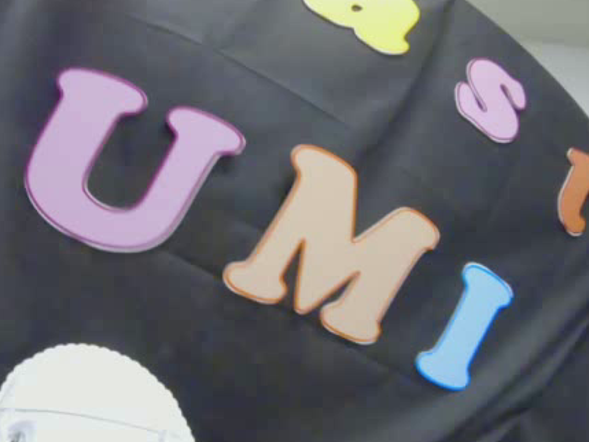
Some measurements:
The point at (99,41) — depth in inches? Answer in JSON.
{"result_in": 25.6}
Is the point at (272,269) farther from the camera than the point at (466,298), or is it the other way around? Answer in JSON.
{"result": "point at (466,298)"}
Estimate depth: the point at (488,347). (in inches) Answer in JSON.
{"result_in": 38.6}
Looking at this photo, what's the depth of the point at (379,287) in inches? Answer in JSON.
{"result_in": 33.9}
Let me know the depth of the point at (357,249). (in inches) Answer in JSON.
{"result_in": 33.0}
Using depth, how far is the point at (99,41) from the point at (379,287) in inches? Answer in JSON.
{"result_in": 28.0}
